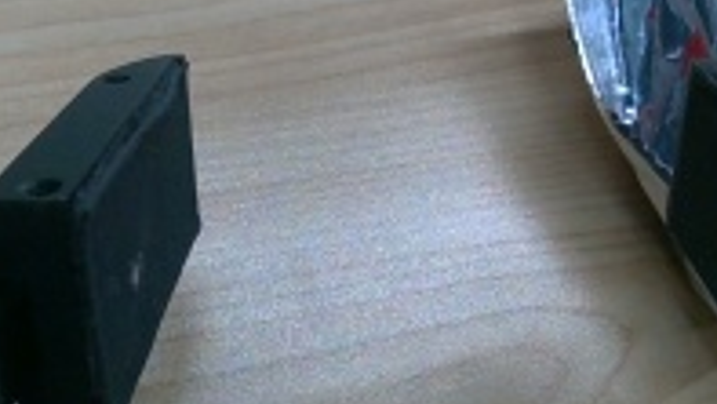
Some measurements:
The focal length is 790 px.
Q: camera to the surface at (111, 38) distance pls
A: Close to 14.6 centimeters.
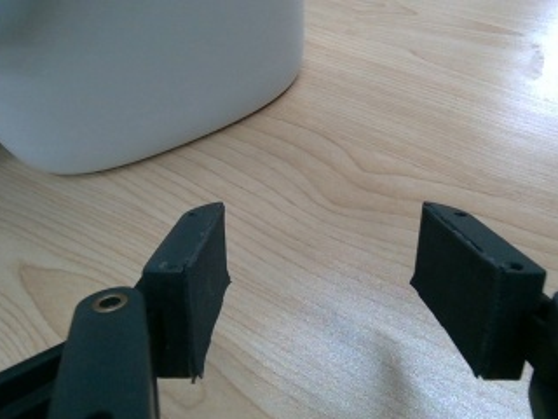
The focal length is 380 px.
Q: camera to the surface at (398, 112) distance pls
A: Close to 20.3 centimeters.
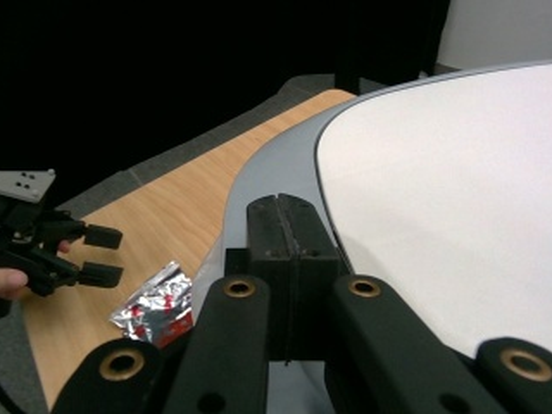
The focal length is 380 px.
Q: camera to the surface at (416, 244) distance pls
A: Close to 11.1 centimeters.
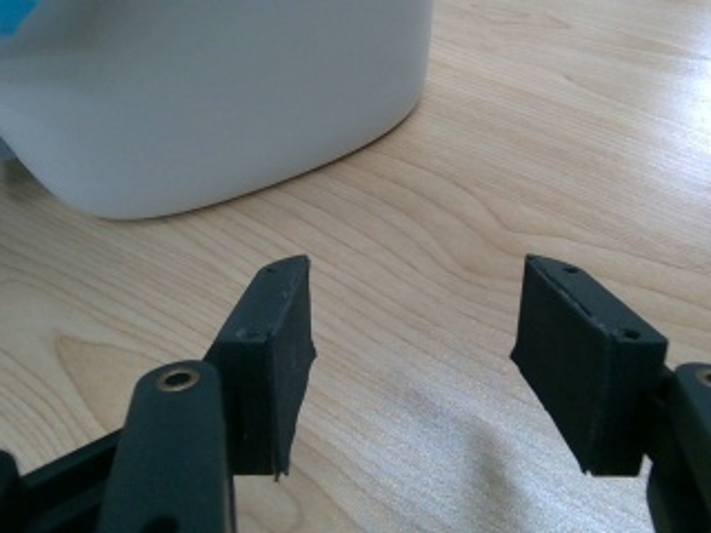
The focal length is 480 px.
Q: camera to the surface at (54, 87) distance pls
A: Close to 14.2 centimeters.
